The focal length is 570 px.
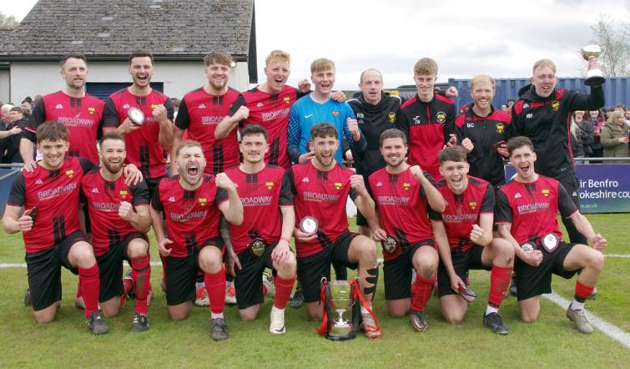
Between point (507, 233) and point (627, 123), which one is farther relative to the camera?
point (627, 123)

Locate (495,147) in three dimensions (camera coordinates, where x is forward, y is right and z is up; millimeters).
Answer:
(5570, 1766, 364)

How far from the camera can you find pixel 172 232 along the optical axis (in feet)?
16.0

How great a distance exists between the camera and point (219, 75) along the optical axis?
17.3 ft

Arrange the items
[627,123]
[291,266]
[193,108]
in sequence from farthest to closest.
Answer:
[627,123], [193,108], [291,266]

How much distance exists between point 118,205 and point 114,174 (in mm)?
275

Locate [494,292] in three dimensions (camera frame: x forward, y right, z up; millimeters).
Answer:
(4617, 1457, -878)

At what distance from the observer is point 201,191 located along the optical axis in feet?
15.7

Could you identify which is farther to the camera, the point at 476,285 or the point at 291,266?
the point at 476,285

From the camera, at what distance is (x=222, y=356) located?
4.03m

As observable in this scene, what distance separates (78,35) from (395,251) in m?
17.3

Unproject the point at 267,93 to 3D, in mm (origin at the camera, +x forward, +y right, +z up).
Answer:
(5523, -462, 880)

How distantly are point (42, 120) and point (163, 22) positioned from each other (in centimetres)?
1543

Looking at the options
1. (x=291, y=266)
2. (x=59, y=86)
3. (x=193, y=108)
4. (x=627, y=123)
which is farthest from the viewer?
(x=59, y=86)

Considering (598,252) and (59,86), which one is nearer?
(598,252)

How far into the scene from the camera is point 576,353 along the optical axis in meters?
3.98

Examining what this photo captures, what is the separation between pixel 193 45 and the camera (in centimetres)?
1845

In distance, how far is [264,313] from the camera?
200 inches

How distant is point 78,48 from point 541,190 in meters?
17.1

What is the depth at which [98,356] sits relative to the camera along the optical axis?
13.4 feet

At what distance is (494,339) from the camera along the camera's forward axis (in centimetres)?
433

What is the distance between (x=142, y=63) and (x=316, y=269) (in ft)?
8.32

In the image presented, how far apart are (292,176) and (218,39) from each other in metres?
14.9
